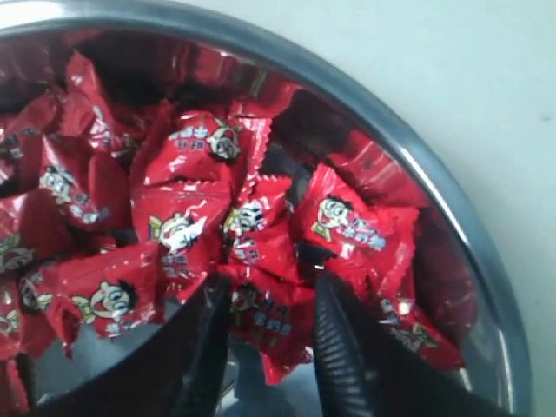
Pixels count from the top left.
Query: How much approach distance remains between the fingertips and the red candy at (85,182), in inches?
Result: About 0.8 in.
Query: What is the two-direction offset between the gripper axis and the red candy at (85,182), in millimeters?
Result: Left 55 mm, up 30 mm.
